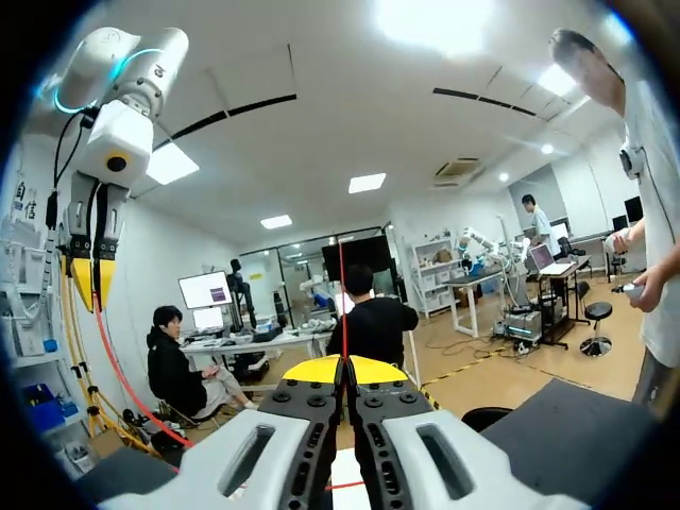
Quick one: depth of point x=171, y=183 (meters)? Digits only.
2.03
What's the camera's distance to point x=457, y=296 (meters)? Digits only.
4.10
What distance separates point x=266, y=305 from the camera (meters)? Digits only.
5.11
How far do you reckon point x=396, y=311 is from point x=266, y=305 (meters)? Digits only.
4.46
